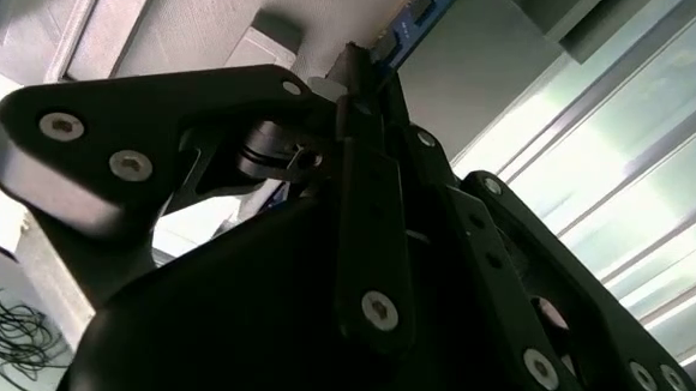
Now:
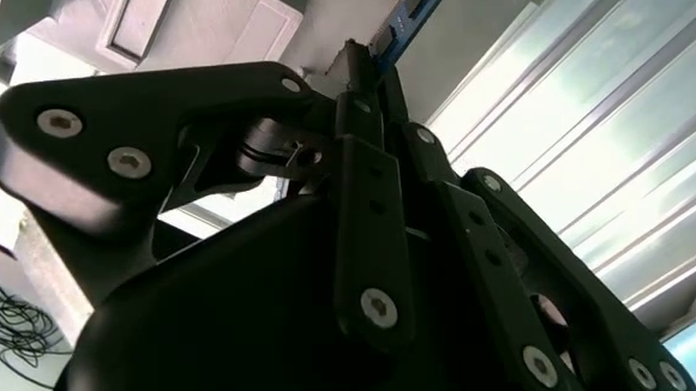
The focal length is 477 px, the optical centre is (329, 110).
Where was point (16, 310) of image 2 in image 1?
[14, 323]
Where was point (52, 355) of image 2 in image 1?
[51, 369]
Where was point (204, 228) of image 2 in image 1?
hidden
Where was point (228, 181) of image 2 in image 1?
on the gripper
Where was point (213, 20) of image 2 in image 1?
[190, 54]
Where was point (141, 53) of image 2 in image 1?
hidden
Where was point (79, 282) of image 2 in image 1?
on the gripper
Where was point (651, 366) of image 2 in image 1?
on the gripper
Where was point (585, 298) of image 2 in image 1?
on the gripper
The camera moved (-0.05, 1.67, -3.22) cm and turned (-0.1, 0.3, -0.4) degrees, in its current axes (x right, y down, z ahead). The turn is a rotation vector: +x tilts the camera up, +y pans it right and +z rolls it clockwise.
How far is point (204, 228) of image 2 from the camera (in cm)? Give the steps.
In image 1: hidden, so can't triangulate
Depth ≈ 26.1 cm
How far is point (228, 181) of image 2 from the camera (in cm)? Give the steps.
In image 1: it moves with the camera, so can't triangulate
Depth ≈ 10.7 cm
